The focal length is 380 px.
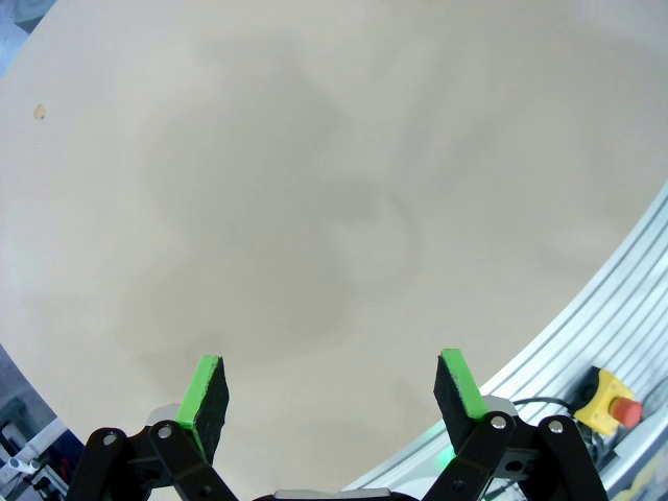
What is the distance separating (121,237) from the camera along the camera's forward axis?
30.2 cm

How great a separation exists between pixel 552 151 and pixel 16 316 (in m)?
0.575

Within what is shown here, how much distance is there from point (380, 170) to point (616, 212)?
0.232 meters

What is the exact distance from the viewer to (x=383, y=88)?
10.96 inches

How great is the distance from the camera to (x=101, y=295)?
31.1 centimetres

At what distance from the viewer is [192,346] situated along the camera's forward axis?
315 mm

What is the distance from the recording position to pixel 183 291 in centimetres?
30.8

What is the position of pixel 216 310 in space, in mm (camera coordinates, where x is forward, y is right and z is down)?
(309, -99, 46)

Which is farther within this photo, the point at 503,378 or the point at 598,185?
the point at 503,378

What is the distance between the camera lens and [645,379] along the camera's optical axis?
1.496 feet

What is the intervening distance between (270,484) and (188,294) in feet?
0.696

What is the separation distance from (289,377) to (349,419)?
0.221 ft

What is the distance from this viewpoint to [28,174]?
0.295m

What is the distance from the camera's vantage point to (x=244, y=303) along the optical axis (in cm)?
30.8

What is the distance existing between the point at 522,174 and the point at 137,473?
320 millimetres

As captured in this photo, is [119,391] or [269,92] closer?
[269,92]

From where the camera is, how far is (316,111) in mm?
283

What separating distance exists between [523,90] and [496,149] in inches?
2.45

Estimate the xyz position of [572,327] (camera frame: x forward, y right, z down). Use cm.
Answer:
(44.1, 32.8, 9.7)

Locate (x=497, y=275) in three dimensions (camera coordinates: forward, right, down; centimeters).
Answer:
(29.8, 13.8, 1.6)

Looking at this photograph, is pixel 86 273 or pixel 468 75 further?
pixel 86 273
